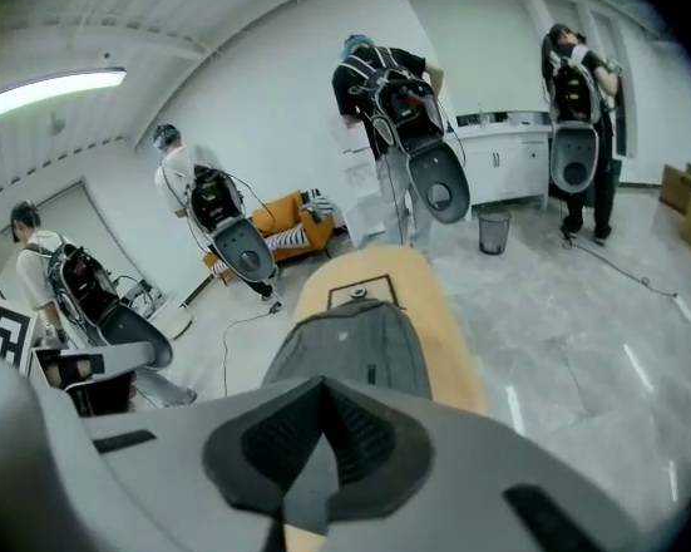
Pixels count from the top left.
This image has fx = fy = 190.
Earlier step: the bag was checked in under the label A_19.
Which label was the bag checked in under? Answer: A_19
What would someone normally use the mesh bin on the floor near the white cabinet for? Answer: It is normally used for holding rubbish.
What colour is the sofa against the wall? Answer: Orange
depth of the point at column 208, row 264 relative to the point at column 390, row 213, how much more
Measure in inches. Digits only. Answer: 32
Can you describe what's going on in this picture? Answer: A fisheye view from a gripper shows a dark bag on a wooden surface, with four people wearing equipment on their backs standing around a white room.
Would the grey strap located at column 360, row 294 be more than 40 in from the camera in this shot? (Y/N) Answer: N
